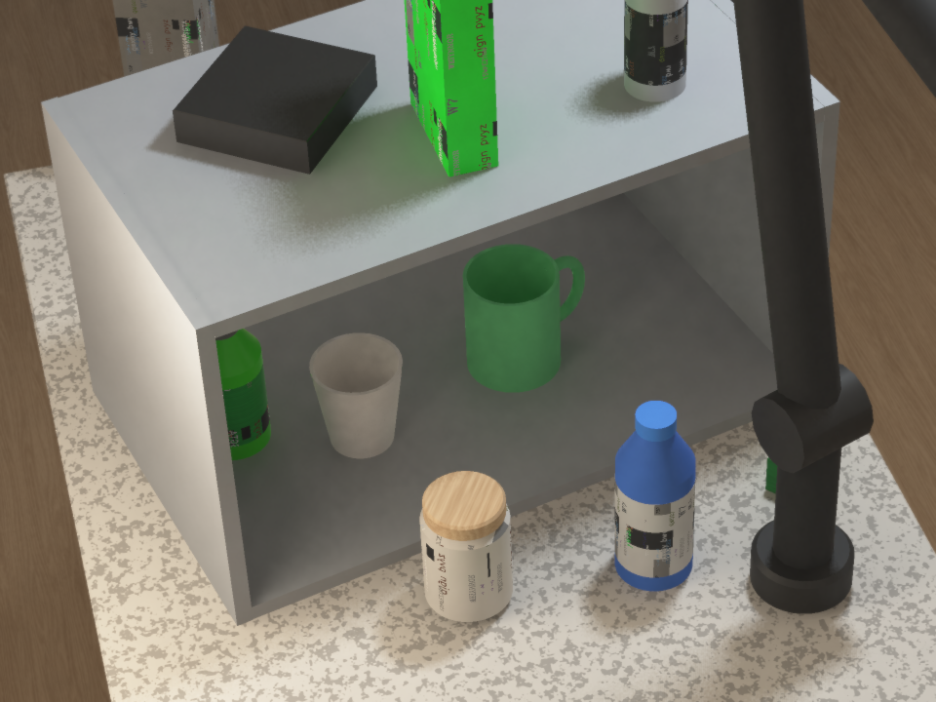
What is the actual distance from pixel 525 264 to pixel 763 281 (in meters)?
0.194

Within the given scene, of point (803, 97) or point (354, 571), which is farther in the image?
point (354, 571)

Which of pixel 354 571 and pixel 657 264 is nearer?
pixel 354 571

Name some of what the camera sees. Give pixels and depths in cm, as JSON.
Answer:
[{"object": "mug", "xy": [516, 315], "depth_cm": 205.8}, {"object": "box", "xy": [276, 99], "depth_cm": 189.7}]

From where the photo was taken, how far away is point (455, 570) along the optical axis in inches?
74.85

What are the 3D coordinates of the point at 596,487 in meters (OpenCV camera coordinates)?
(0.101, 0.108, 2.046)

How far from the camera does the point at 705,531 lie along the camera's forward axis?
2.006 m

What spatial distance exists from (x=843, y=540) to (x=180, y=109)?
1.925 ft

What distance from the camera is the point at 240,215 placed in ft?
6.055

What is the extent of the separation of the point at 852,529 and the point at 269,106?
21.77 inches

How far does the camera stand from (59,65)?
3.962m

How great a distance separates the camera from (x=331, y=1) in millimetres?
4066

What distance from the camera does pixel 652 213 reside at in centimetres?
226.0

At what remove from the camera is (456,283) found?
2219 mm

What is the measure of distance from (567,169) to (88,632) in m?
1.403

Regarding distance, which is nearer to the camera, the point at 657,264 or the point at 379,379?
the point at 379,379

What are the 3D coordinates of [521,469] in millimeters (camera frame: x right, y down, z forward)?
(42, 93, 2046)

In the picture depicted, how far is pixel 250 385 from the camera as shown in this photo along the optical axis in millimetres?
2023
